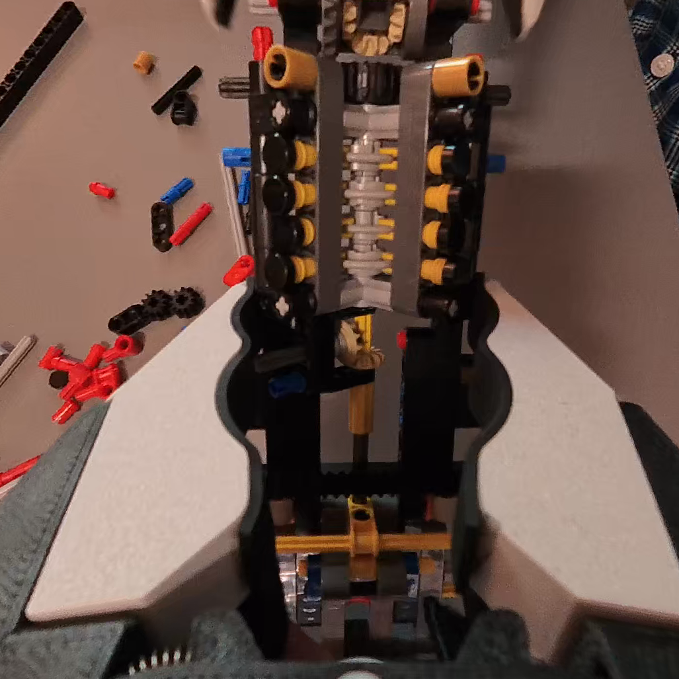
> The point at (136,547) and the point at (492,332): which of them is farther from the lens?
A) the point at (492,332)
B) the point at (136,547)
A
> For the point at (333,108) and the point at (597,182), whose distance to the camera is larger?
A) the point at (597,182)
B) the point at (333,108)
A
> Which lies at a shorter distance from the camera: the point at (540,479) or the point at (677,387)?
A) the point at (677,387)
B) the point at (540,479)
B
